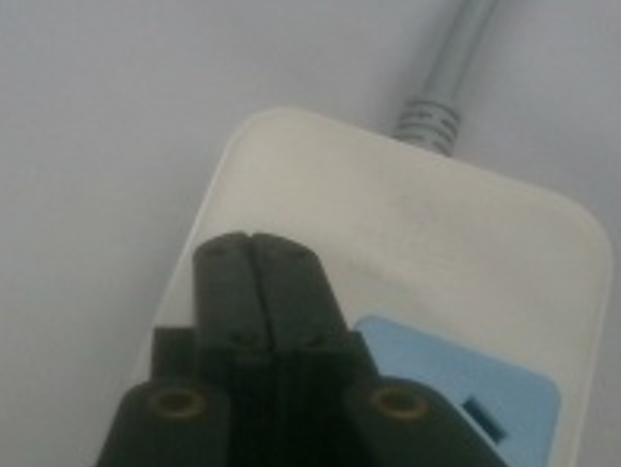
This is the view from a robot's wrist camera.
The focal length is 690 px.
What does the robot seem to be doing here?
It seems to be moving its gripper over a white power strip.
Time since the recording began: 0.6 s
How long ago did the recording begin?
0.6 seconds ago
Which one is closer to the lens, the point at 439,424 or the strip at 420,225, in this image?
point at 439,424
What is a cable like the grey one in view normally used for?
Carrying electricity
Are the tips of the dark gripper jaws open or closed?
The jaw tips are closed together.
